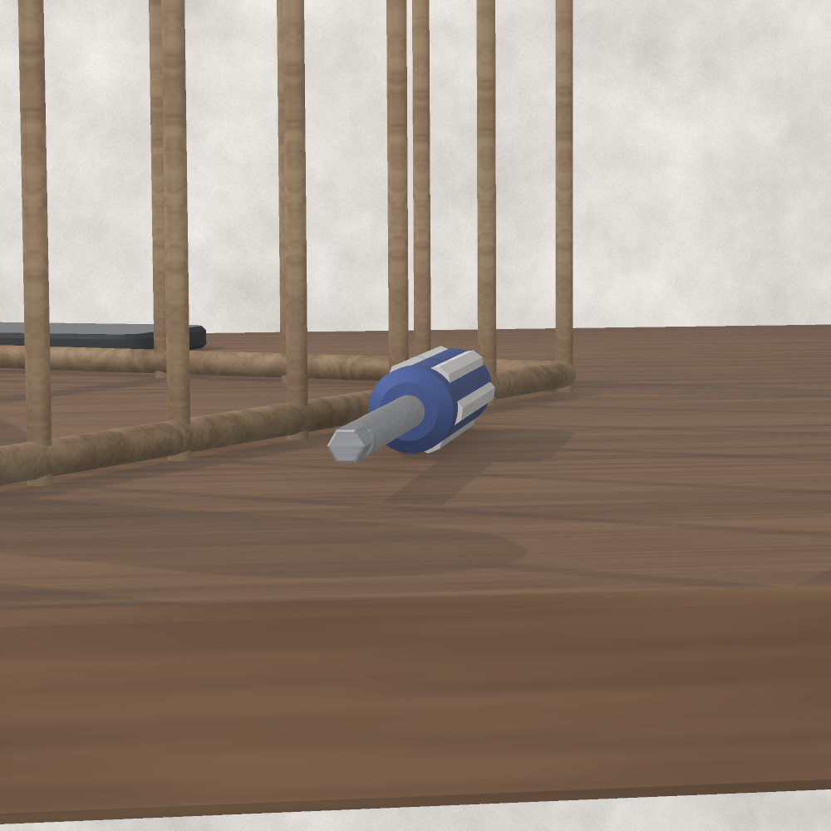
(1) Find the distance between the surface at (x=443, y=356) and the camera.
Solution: 22.8 in
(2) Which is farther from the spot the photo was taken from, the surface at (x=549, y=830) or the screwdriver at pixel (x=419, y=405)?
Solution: the surface at (x=549, y=830)
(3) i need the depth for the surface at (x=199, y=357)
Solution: 30.3 in
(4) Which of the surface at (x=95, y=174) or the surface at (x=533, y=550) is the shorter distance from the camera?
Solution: the surface at (x=533, y=550)
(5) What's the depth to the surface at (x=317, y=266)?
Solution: 47.3 in
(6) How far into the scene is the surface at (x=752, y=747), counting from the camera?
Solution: 14.2 in
